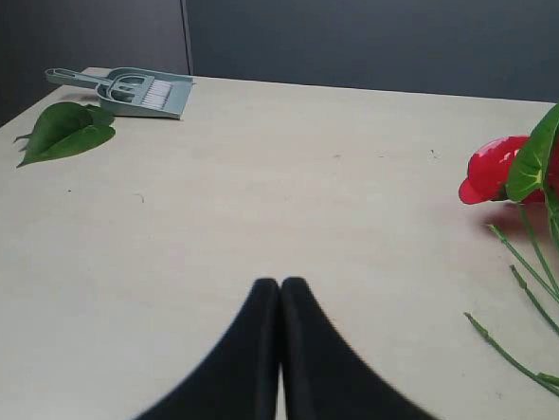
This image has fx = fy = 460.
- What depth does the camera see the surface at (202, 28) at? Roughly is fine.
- 92 cm
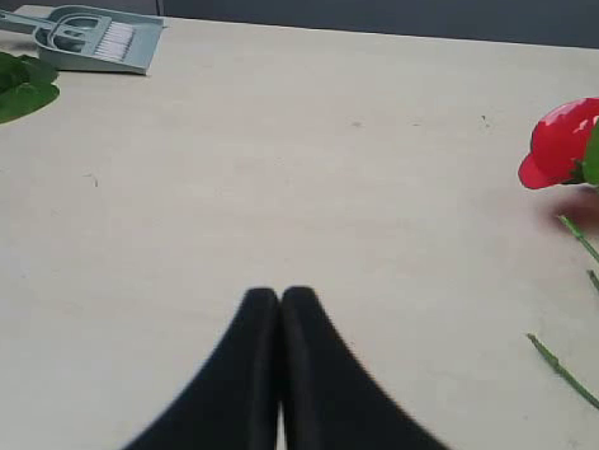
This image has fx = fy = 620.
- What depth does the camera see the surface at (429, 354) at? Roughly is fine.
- 33 cm
